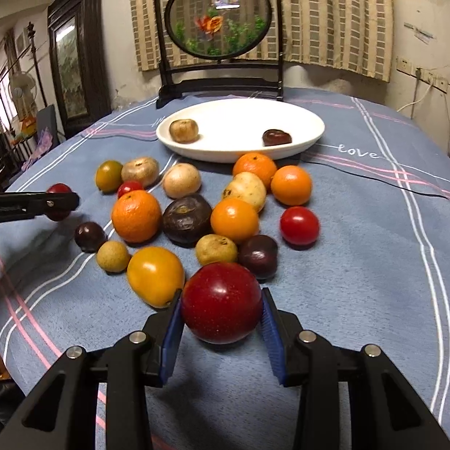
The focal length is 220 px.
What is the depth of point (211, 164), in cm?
26.5
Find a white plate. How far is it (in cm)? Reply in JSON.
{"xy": [231, 125], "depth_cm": 34.9}
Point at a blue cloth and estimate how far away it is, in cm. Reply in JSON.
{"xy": [409, 270], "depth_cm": 13.9}
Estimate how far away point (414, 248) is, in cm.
15.3
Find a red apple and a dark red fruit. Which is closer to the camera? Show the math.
Red apple: pixel (221, 303), depth ≈ 9.2 cm
Dark red fruit: pixel (298, 222), depth ≈ 15.8 cm
Comparison: 9.2 < 15.8
Answer: red apple
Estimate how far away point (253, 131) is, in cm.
32.9
